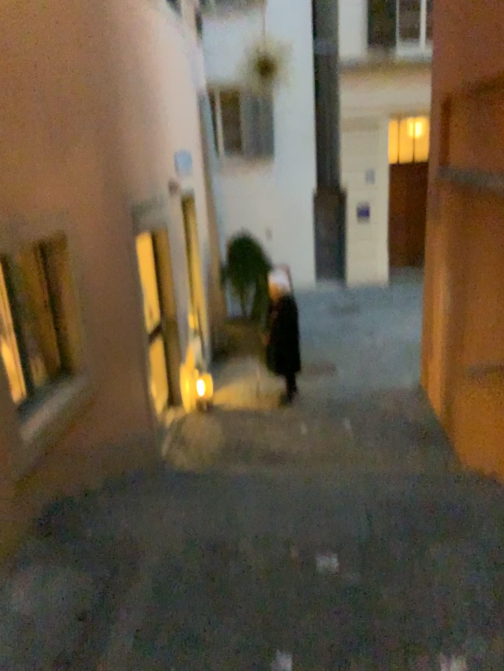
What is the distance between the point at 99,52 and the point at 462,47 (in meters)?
2.69

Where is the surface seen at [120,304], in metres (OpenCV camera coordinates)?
(-1.03, -0.19, 4.47)

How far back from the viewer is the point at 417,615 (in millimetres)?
2193

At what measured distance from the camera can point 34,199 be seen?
302 cm

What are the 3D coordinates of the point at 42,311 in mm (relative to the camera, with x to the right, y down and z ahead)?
(-1268, -99, 3416)

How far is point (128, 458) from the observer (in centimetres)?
447

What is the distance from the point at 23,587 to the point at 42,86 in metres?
2.59

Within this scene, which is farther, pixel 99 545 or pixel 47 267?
pixel 47 267

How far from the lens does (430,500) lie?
294 cm

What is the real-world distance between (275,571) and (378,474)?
1.12 m

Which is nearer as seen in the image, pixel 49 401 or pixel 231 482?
pixel 49 401

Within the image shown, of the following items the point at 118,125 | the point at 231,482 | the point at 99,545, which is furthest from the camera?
the point at 118,125

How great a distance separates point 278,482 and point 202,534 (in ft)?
2.32

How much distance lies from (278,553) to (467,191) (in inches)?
131

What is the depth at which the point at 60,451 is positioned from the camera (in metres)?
3.25

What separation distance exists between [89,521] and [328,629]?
1.40m

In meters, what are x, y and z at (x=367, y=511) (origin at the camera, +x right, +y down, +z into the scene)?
(0.60, 0.95, 2.92)

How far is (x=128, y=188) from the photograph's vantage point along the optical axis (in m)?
4.74

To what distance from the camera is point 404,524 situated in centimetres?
277

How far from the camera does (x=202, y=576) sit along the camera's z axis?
2.48 meters

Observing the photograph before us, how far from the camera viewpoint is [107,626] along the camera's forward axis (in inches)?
88.4

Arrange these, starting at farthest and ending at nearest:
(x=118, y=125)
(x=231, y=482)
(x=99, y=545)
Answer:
(x=118, y=125) → (x=231, y=482) → (x=99, y=545)

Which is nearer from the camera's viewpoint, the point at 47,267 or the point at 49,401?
the point at 49,401
